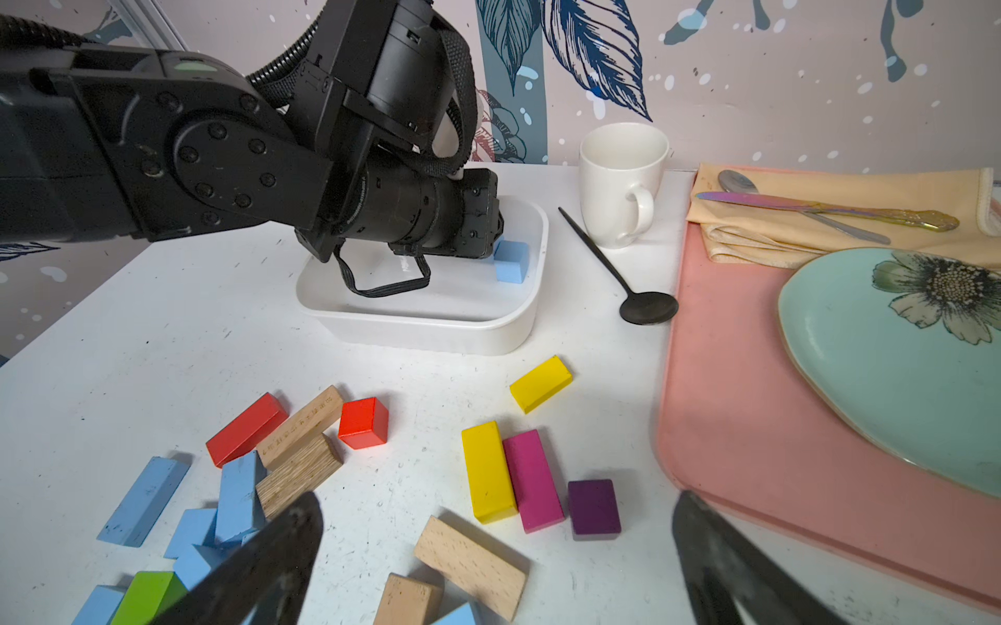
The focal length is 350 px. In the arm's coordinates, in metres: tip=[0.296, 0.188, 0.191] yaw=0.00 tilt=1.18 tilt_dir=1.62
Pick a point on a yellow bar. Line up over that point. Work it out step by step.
Yellow bar: at (491, 491)
Where the gripper would land: (533, 584)
Offset right in the image ≈ -0.024 m
Offset up in the image ≈ 0.046 m
Image right, in the arm's axes = (cos(yaw), sin(yaw)) = (cos(0.00), sin(0.00)) = (1.000, 0.000)
Image up, in the arm's axes = (-sin(yaw), cos(yaw)) = (0.000, 1.000)
Move = offset right × image right + offset up × image up = -0.024 × (1.000, 0.000) + 0.046 × (0.000, 1.000) = (-0.024, 0.046) m
Target = tip + move = (0.296, 0.188) + (-0.024, 0.046) = (0.272, 0.234) m
Length of the move = √((-0.024)² + 0.046²) = 0.052 m
Already lined up (within 0.02 m)? 0.052 ≥ 0.02, so no
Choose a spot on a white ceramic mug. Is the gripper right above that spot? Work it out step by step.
White ceramic mug: at (623, 150)
Where the gripper would land: (533, 584)
Offset right in the image ≈ 0.120 m
Offset up in the image ≈ 0.337 m
Image right, in the arm's axes = (cos(yaw), sin(yaw)) = (cos(0.00), sin(0.00)) = (1.000, 0.000)
Image up, in the arm's axes = (-sin(yaw), cos(yaw)) = (0.000, 1.000)
Move = offset right × image right + offset up × image up = 0.120 × (1.000, 0.000) + 0.337 × (0.000, 1.000) = (0.120, 0.337) m
Target = tip + move = (0.296, 0.188) + (0.120, 0.337) = (0.416, 0.525) m
Length of the move = √(0.120² + 0.337²) = 0.358 m
Lined up (within 0.02 m)? 0.358 ≥ 0.02, so no
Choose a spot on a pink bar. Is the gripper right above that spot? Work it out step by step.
Pink bar: at (537, 498)
Where the gripper would land: (533, 584)
Offset right in the image ≈ 0.006 m
Offset up in the image ≈ 0.044 m
Image right, in the arm's axes = (cos(yaw), sin(yaw)) = (cos(0.00), sin(0.00)) = (1.000, 0.000)
Image up, in the arm's axes = (-sin(yaw), cos(yaw)) = (0.000, 1.000)
Move = offset right × image right + offset up × image up = 0.006 × (1.000, 0.000) + 0.044 × (0.000, 1.000) = (0.006, 0.044) m
Target = tip + move = (0.296, 0.188) + (0.006, 0.044) = (0.302, 0.232) m
Length of the move = √(0.006² + 0.044²) = 0.044 m
Lined up (within 0.02 m)? 0.044 ≥ 0.02, so no
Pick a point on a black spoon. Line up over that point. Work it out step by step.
Black spoon: at (651, 307)
Where the gripper would land: (533, 584)
Offset right in the image ≈ 0.121 m
Offset up in the image ≈ 0.190 m
Image right, in the arm's axes = (cos(yaw), sin(yaw)) = (cos(0.00), sin(0.00)) = (1.000, 0.000)
Image up, in the arm's axes = (-sin(yaw), cos(yaw)) = (0.000, 1.000)
Move = offset right × image right + offset up × image up = 0.121 × (1.000, 0.000) + 0.190 × (0.000, 1.000) = (0.121, 0.190) m
Target = tip + move = (0.296, 0.188) + (0.121, 0.190) = (0.417, 0.378) m
Length of the move = √(0.121² + 0.190²) = 0.225 m
Already lined up (within 0.02 m)? 0.225 ≥ 0.02, so no
